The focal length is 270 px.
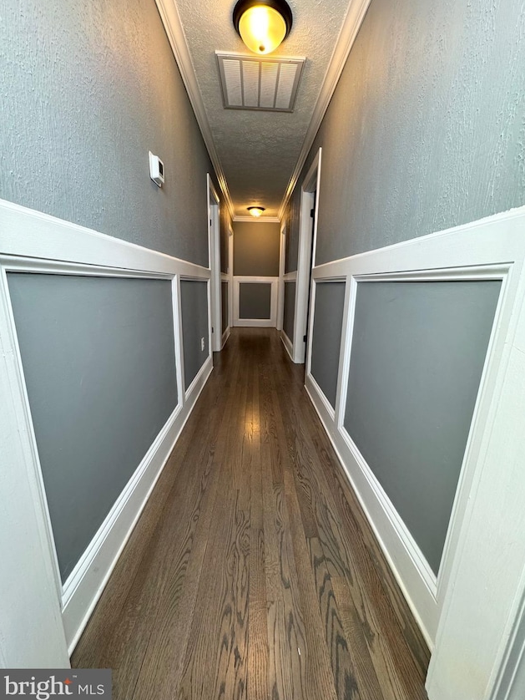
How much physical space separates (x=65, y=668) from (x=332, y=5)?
2.57 metres

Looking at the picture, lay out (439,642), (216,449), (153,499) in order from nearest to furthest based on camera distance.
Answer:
(439,642)
(153,499)
(216,449)

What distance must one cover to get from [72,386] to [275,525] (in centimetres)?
90

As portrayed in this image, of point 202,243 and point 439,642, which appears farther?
point 202,243

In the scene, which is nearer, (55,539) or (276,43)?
(55,539)

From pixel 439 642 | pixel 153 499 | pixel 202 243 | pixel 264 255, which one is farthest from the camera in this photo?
pixel 264 255

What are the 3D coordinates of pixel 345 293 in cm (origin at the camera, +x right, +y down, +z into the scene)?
(46, -31, 150)

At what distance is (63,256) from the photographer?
2.13 ft

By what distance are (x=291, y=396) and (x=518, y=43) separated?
208 centimetres

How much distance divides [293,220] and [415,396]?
3305mm

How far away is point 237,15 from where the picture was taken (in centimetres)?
131

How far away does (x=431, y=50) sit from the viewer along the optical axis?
0.78 metres

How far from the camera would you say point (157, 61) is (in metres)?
1.27

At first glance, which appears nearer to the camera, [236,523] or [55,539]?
[55,539]

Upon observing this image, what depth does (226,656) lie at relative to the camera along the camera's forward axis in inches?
27.4

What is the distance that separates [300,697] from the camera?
0.63 metres

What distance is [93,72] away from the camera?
2.61 feet

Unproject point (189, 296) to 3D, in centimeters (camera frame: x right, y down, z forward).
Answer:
(-54, -39, 201)

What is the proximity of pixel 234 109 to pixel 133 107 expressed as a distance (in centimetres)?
137

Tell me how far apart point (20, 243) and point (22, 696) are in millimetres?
866

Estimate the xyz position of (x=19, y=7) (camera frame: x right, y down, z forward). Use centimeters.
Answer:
(-49, -69, 54)

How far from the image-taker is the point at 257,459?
147 cm

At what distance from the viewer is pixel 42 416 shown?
62cm
